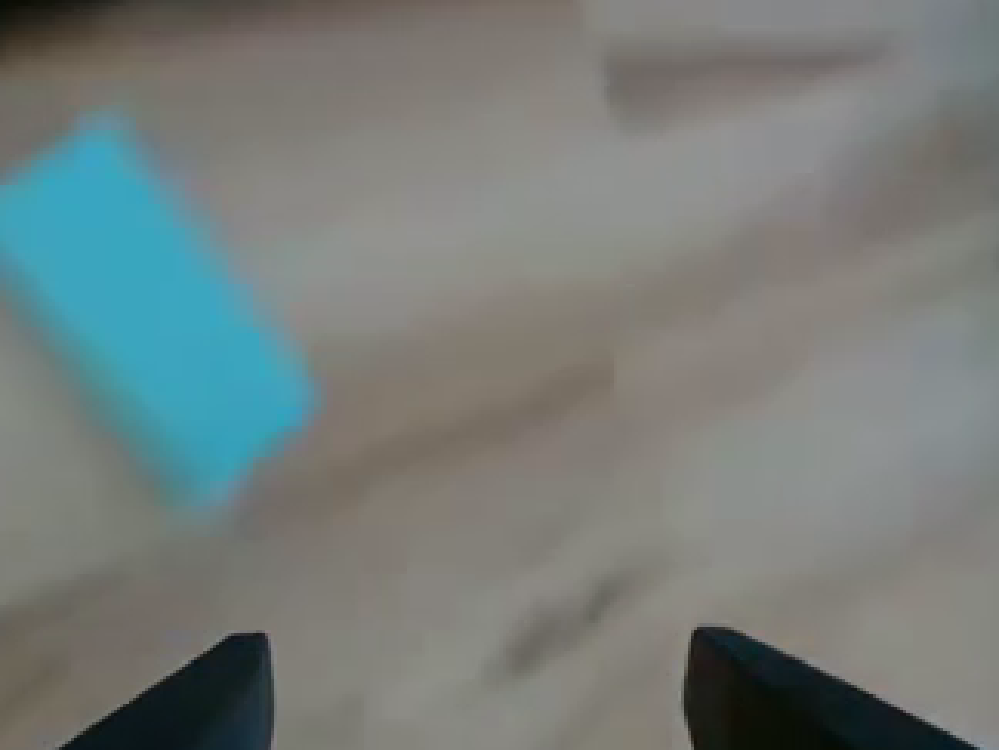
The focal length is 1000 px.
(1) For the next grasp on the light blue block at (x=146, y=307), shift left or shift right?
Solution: Left.
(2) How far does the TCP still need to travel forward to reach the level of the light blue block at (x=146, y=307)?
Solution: 0.070 m.
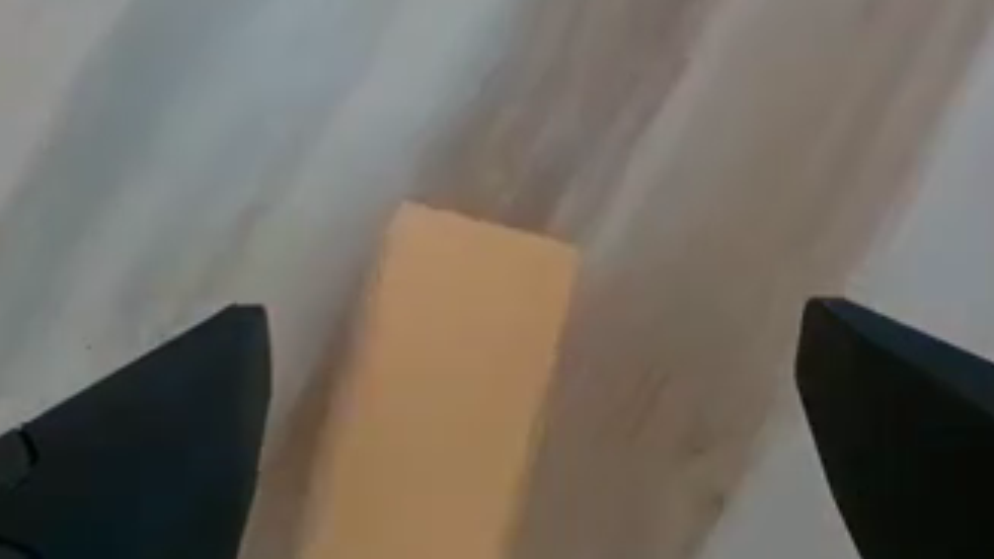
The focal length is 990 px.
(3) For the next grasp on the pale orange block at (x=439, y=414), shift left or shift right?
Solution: Left.
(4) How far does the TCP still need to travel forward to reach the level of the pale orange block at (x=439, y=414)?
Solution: 0.037 m.
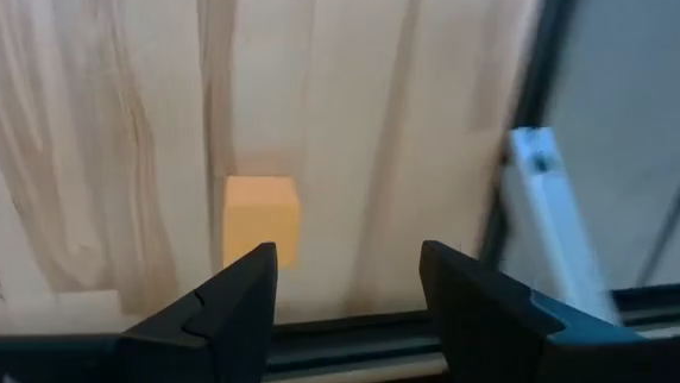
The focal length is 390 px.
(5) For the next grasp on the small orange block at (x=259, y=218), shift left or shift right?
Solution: Left.
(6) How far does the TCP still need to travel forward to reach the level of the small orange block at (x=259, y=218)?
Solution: 0.043 m.
